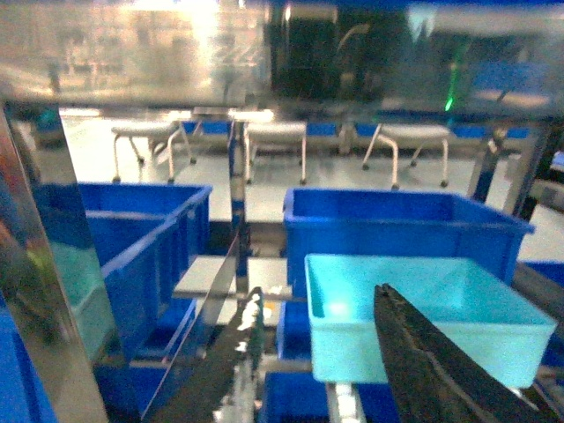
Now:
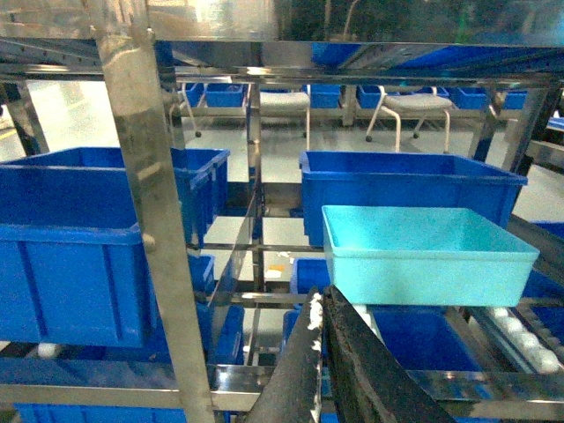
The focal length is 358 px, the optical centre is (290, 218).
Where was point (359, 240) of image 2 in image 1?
[348, 293]
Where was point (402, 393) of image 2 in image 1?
on the gripper
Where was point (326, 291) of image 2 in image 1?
on the gripper
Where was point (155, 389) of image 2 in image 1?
out of view
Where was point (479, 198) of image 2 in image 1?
[481, 247]
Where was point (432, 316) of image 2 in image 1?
hidden
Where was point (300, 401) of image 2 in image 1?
on the gripper
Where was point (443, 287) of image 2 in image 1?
hidden
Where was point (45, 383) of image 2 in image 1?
out of view
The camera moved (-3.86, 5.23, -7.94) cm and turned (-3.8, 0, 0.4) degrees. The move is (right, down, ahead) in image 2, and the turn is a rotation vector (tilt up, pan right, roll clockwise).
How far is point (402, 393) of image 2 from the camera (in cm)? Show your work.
Match in image 1: it moves with the camera, so can't triangulate
Depth by eye: about 6.4 cm
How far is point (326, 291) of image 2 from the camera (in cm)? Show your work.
Match in image 1: it moves with the camera, so can't triangulate
Depth by eye: about 9.9 cm
